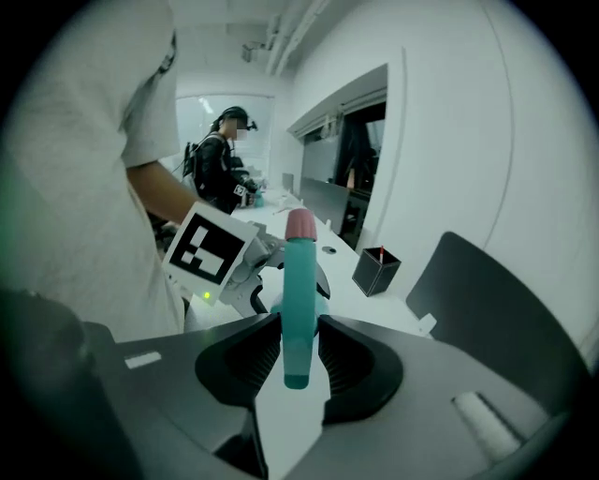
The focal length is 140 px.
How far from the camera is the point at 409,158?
0.463m

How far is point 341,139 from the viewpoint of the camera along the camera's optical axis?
1122 millimetres

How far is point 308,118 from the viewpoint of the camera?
4.483ft

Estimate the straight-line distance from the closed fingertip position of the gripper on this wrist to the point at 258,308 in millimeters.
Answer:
88

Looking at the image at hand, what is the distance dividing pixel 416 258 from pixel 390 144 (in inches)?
20.65

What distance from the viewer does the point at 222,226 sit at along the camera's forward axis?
4.37 inches

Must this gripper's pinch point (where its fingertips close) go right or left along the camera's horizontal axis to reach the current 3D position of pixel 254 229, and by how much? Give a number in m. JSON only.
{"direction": "left", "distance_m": 0.036}

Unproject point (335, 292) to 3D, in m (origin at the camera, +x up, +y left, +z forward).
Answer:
(-0.148, -0.102, 0.390)

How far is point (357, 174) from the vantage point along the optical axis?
1.299 metres

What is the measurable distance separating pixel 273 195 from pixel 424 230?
1.332 m

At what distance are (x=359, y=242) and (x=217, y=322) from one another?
2.537ft

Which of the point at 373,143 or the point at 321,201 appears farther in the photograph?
the point at 373,143

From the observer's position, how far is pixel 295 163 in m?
2.290

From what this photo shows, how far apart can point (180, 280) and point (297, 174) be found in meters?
2.590

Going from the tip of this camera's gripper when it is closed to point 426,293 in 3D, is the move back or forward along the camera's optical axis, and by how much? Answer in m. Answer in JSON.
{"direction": "forward", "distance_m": 0.167}

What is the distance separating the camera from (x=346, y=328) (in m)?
0.072

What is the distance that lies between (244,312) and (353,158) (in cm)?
150.3

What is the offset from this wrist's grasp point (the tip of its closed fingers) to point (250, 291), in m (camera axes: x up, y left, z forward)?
(-0.007, 0.053, 0.052)

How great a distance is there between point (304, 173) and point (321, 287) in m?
2.437

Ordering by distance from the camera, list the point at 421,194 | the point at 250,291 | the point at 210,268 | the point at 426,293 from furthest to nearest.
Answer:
the point at 421,194
the point at 426,293
the point at 250,291
the point at 210,268

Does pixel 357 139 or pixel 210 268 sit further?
pixel 357 139

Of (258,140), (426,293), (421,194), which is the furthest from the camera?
(258,140)

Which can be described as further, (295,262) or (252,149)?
(252,149)

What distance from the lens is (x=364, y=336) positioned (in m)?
0.061

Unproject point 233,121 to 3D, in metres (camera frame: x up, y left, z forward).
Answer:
(0.784, 0.438, 0.711)

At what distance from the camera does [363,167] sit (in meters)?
1.251

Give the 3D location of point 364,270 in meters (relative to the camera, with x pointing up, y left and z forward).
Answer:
(-0.086, -0.188, 0.386)
